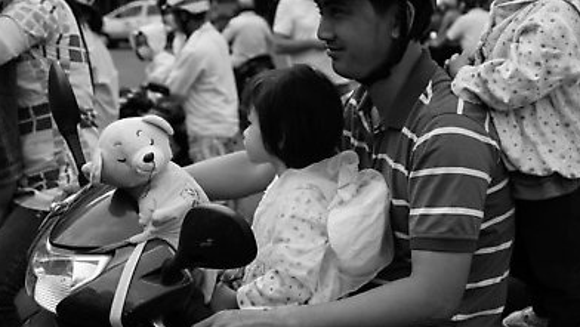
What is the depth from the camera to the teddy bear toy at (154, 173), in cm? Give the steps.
Edges: (111, 122), (175, 247)
Physical size across the line of sight ≈ 29.9 cm
Apparent size = √((175 − 111)² + (247 − 122)²) = 140 px
Focal length ≈ 890 px
Distance = focal length × physical size ÷ apparent size = 890 × 29.9 ÷ 140 = 190.1 cm
